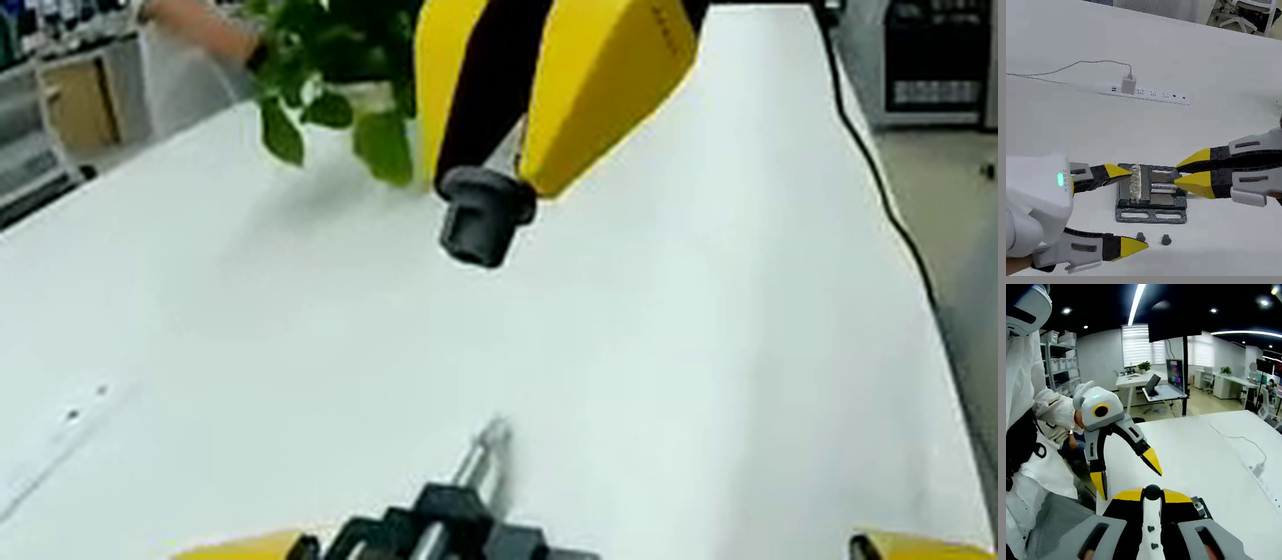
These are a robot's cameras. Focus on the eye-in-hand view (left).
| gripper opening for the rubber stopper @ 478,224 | 0.017 m |
